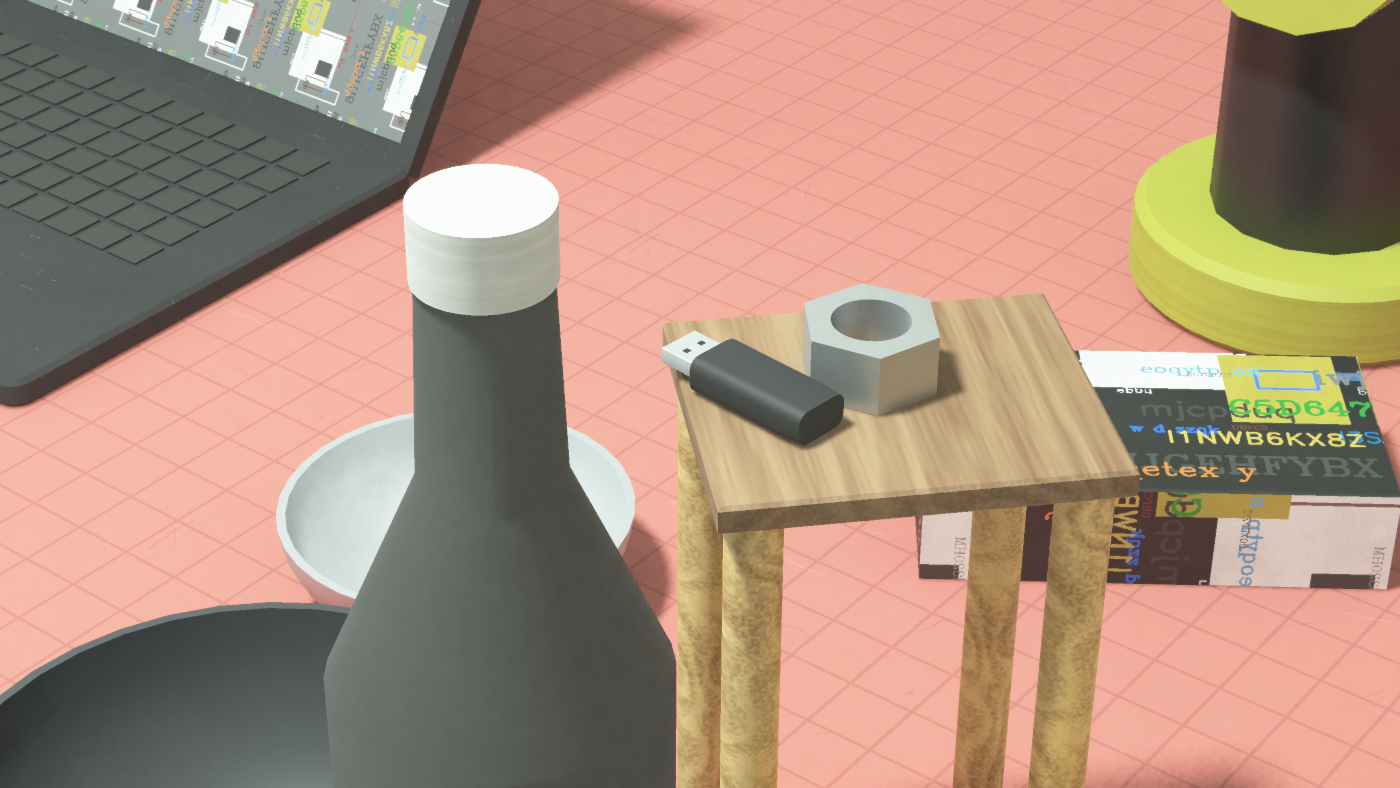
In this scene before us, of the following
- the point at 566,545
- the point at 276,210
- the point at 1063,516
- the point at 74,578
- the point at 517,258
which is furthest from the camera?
the point at 276,210

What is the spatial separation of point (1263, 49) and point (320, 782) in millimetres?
458

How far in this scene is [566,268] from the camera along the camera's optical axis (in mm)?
1108

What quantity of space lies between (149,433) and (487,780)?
0.479 metres

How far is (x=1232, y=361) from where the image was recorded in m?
0.976

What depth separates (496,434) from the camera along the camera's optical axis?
0.538 meters

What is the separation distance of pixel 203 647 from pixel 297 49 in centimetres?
44.5

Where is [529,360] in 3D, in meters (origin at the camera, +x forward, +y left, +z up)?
(0.533, 0.033, 0.007)

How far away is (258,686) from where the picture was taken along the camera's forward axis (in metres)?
0.814

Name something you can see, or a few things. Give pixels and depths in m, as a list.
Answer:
- plug (757,387): 0.668 m

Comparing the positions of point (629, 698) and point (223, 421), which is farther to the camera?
point (223, 421)

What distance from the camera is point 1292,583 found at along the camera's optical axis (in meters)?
0.926

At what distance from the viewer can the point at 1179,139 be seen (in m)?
1.208

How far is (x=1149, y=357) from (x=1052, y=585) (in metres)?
0.314

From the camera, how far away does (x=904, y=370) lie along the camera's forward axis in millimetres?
674

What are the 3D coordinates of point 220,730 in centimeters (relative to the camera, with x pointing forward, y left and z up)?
(81.3, 14.3, -10.0)

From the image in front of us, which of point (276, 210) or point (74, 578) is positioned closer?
point (74, 578)

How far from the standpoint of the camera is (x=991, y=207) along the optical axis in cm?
115.4
